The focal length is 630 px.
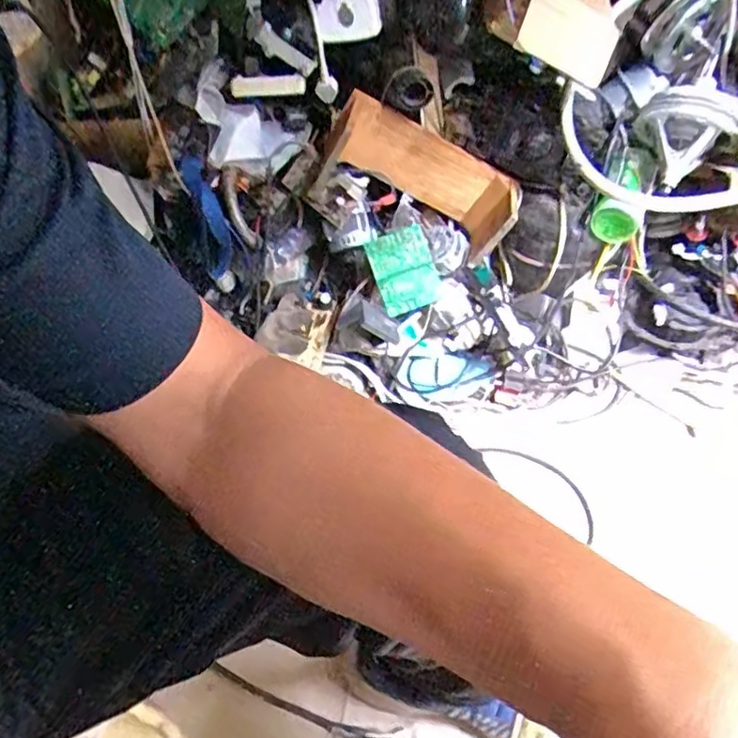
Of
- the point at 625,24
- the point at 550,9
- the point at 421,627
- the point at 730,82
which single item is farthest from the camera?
the point at 730,82

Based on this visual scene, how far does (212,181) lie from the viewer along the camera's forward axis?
948 millimetres

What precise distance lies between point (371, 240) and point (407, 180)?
0.124 meters

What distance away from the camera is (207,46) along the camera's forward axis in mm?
897

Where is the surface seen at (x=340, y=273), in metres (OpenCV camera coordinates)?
(-0.048, -0.159, 1.058)

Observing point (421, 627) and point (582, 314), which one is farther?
point (582, 314)

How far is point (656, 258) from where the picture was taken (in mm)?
1006

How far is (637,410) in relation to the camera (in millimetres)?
995

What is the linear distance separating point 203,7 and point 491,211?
0.512 meters

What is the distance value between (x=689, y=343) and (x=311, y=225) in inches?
24.57

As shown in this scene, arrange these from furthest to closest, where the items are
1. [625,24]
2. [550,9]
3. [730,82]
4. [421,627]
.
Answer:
[730,82]
[625,24]
[550,9]
[421,627]

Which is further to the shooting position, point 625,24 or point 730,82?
point 730,82

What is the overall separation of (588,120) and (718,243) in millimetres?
277

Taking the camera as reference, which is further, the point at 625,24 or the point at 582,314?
the point at 582,314

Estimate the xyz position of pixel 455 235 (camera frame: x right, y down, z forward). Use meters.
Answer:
(0.142, -0.219, 1.041)

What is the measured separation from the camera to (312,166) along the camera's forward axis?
1.028 meters

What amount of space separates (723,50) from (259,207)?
73.8cm

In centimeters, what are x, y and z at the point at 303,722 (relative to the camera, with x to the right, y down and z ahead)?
(-7.6, 41.0, 73.5)

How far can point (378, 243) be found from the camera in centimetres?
100.1

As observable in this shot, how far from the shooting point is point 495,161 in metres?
1.043

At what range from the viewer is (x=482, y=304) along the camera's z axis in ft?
3.257

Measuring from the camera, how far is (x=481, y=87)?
0.964 metres

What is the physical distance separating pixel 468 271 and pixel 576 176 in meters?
0.226
